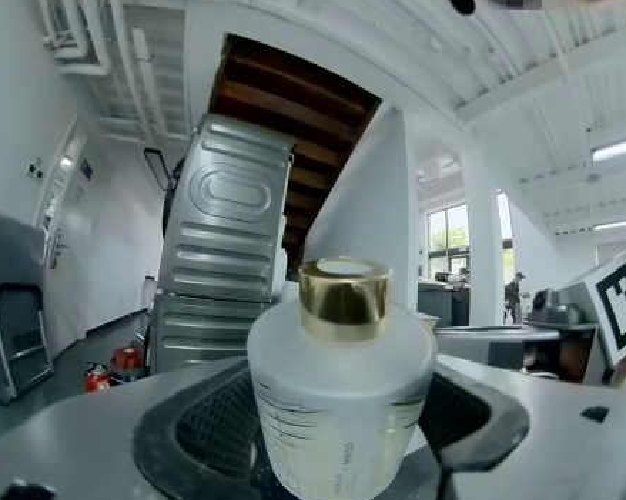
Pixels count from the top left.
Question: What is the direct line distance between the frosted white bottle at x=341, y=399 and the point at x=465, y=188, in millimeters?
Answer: Approximately 2284 millimeters.

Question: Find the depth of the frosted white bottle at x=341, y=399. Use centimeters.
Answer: It's roughly 5.6 centimeters from the lens.

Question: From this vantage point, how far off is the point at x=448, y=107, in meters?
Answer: Estimated at 1.378 meters.

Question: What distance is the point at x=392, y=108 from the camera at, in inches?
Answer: 61.4 inches from the camera.

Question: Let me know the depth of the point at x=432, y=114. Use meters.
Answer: Roughly 1.411 meters.

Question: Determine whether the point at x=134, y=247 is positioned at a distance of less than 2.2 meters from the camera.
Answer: No.

